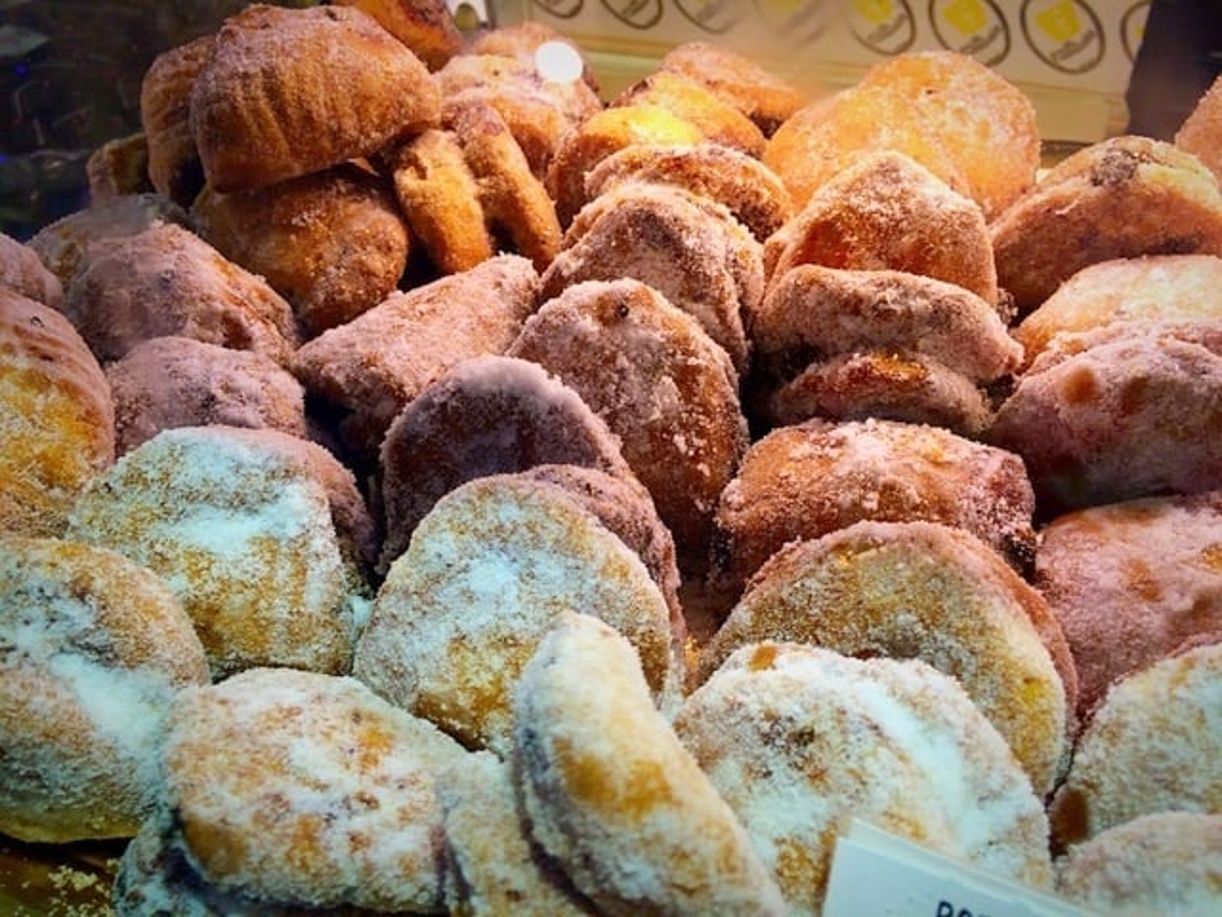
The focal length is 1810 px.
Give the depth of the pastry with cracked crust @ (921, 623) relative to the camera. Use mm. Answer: 457
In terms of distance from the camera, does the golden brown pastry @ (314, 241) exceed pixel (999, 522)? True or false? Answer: true
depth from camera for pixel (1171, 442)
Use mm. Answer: 522
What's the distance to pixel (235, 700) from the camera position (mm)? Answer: 446
